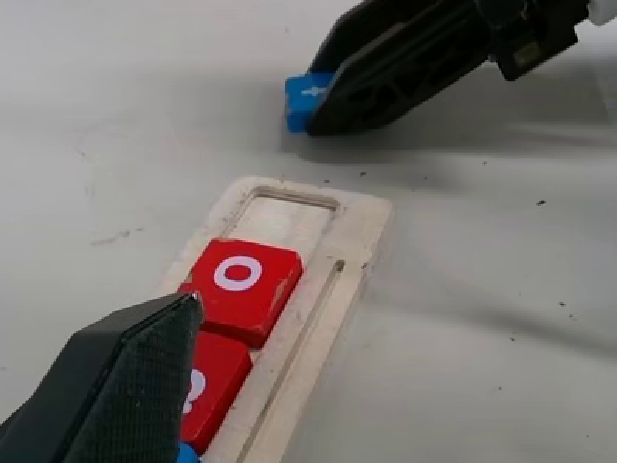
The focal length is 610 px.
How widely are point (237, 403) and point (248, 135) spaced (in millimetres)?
128

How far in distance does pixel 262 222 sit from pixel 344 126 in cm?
5.4

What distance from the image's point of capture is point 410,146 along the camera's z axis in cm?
23.6

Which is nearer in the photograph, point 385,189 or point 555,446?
point 555,446

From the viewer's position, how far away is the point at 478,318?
0.172 metres

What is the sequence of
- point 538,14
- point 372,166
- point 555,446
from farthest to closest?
point 372,166 → point 538,14 → point 555,446

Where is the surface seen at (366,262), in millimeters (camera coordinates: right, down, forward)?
(19, 10, 193)

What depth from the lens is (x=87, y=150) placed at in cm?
25.8

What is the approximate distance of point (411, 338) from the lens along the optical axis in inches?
6.70

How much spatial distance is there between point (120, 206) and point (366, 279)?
0.099 metres

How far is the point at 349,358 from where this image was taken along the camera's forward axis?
16.8cm

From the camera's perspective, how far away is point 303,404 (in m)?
0.158

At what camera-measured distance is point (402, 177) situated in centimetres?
22.3

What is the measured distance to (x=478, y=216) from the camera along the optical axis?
0.204 metres

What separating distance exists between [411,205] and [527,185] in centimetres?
4.3

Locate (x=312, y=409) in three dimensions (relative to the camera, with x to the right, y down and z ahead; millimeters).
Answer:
(1, 47, 157)

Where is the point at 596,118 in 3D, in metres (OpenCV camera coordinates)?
(0.115, -0.046, 0.238)

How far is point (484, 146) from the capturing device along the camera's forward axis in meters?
0.232

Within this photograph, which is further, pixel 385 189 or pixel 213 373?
pixel 385 189

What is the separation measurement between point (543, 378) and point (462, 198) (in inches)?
2.99

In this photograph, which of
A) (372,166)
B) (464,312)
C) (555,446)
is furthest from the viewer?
(372,166)

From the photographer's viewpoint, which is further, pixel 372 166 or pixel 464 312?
pixel 372 166

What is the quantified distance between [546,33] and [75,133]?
191 mm
